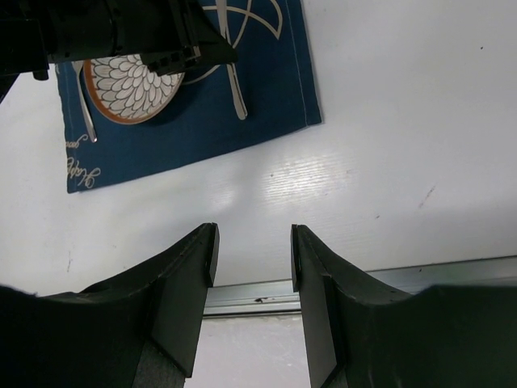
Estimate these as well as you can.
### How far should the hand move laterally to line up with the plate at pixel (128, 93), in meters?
left 0.215 m

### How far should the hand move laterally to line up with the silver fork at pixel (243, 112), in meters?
left 0.025 m

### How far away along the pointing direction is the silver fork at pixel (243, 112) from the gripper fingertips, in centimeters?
26.9 cm

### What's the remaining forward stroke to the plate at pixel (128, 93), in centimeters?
35.8 cm

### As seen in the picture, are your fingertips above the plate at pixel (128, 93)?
no

